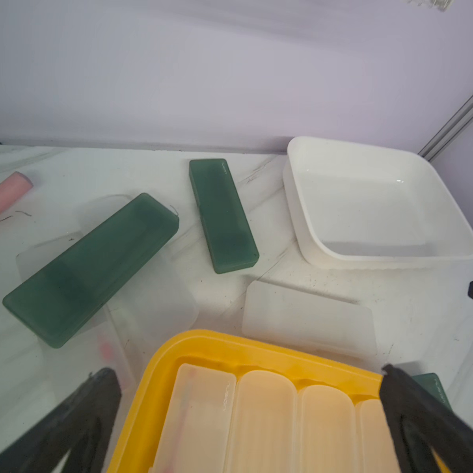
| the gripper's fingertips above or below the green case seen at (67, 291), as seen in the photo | Below. |
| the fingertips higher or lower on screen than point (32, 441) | Higher. |
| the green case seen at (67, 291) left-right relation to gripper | Left. |
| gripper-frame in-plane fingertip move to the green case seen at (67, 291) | 202 millimetres left, 94 millimetres down. |
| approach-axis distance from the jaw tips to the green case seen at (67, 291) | 167 millimetres. |
